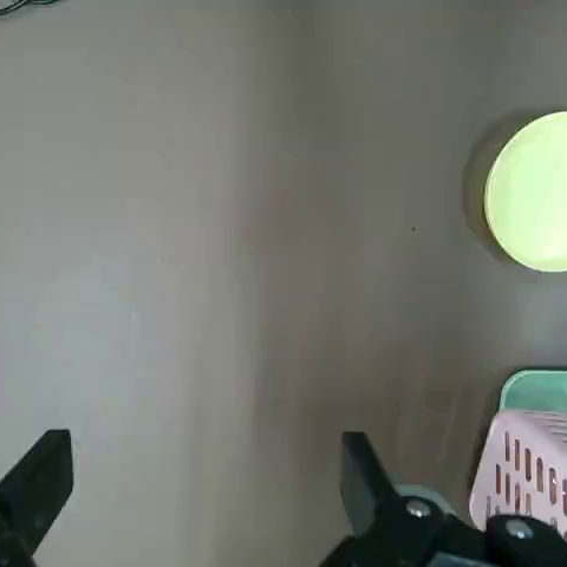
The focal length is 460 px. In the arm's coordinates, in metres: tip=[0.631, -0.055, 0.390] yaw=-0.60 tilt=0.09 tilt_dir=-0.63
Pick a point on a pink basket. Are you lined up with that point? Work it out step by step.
Pink basket: at (545, 460)
Where the gripper would land: (203, 290)
Offset right in the image ≈ 0.296 m
Offset up in the image ≈ -0.130 m
Image right, in the arm's axes = (cos(yaw), sin(yaw)) = (cos(-0.60), sin(-0.60)) = (0.825, -0.565)
Image up, in the arm's axes = (-sin(yaw), cos(yaw)) = (0.565, 0.825)
Move = offset right · image right + offset up · image up = 0.296 · (0.825, -0.565) + (-0.130) · (0.565, 0.825) = (0.171, -0.274) m
Goal = tip + move = (0.631, -0.055) + (0.171, -0.274) = (0.802, -0.329) m
Distance to move = √(0.171² + (-0.274)²) = 0.323 m
Lined up (within 0.02 m)? 0.323 ≥ 0.02, so no
